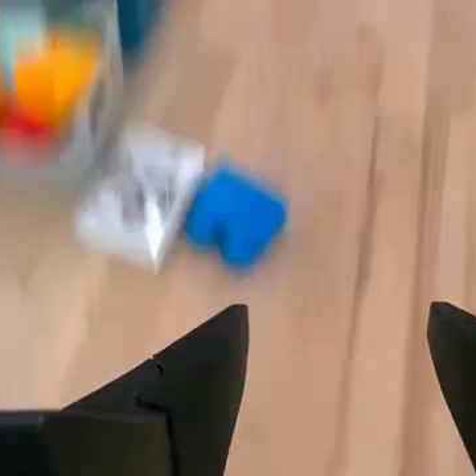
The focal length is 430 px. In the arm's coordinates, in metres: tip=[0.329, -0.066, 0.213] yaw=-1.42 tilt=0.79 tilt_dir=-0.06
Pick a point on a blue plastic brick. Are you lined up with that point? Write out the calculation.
Blue plastic brick: pixel (234, 222)
Spot straight below the gripper: (250, 391)
Error right in the picture ≈ -0.019 m
Error up in the picture ≈ 0.112 m
Picture right, in the arm's axes = (cos(yaw), sin(yaw)) = (cos(-1.42), sin(-1.42)) = (0.150, -0.989)
Picture up, in the arm's axes = (-sin(yaw), cos(yaw)) = (0.989, 0.150)
Move = error right × picture right + error up × picture up = -0.019 × (0.150, -0.989) + 0.112 × (0.989, 0.150) = (0.108, 0.036) m
New position = tip + move = (0.329, -0.066) + (0.108, 0.036) = (0.437, -0.030) m
Distance to move = √(0.108² + 0.036²) = 0.114 m
Lined up (within 0.02 m)? 0.114 ≥ 0.02, so no
